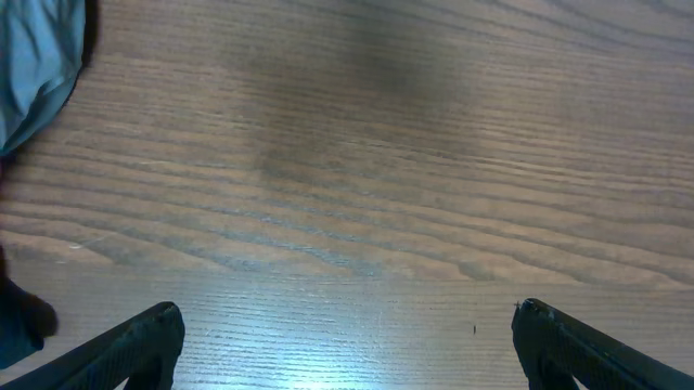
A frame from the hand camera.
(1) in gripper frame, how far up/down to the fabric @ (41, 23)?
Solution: 7.3 centimeters up
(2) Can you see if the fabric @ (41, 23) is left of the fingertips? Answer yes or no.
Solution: yes
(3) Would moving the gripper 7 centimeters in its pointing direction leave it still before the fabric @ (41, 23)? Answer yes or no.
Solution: yes
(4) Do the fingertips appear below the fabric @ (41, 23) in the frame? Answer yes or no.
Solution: yes
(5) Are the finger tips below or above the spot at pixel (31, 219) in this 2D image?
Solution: below
